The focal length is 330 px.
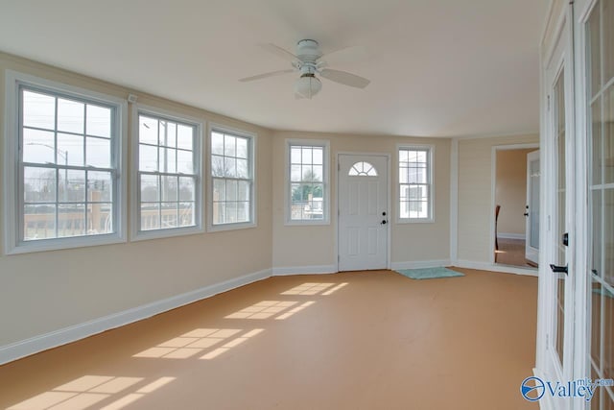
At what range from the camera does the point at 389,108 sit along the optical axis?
413cm

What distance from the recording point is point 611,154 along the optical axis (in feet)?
3.68

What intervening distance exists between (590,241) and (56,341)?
385 cm

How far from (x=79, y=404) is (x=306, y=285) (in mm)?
3189

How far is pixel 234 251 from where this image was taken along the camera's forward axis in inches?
190

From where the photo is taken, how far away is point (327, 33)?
227 cm

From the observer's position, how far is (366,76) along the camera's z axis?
3064mm

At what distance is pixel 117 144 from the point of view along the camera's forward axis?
11.2 feet

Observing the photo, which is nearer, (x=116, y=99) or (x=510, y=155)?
(x=116, y=99)

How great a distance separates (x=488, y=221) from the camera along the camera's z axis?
235 inches

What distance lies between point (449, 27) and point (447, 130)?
353cm

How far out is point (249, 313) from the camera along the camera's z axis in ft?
12.3

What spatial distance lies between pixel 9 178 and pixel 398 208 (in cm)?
536

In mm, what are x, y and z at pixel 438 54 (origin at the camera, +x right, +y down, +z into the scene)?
(1052, -1202, 2613)

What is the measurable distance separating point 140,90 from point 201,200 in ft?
4.80

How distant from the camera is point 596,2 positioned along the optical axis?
1180mm

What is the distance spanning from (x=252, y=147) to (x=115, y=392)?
3.67 meters

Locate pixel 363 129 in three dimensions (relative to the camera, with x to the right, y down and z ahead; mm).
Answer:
(920, -1242, 5367)

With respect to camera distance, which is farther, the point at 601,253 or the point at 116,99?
the point at 116,99

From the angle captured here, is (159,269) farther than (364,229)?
No

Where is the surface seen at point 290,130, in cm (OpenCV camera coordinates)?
(-28, -126, 551)

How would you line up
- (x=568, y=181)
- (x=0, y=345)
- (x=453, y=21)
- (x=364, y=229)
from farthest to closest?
(x=364, y=229) > (x=0, y=345) > (x=453, y=21) > (x=568, y=181)

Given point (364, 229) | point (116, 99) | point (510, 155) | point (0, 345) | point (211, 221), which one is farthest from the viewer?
point (510, 155)
